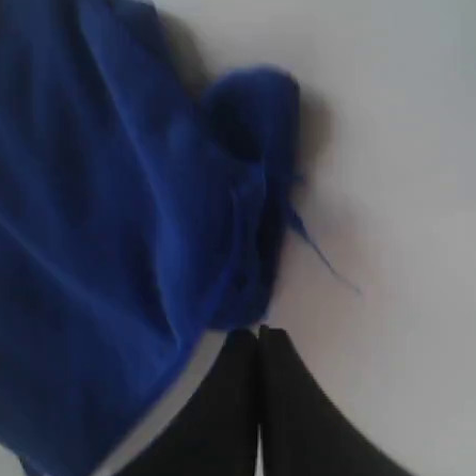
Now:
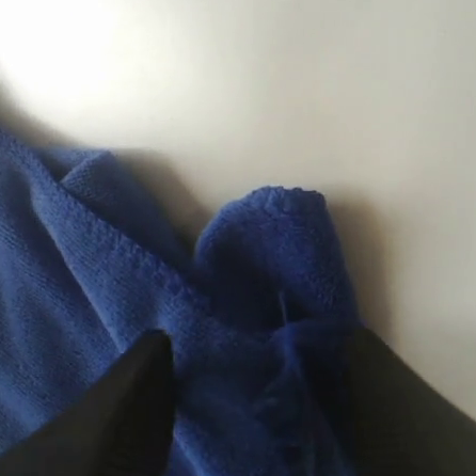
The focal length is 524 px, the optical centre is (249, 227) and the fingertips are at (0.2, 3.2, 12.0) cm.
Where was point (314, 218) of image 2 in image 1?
[289, 100]
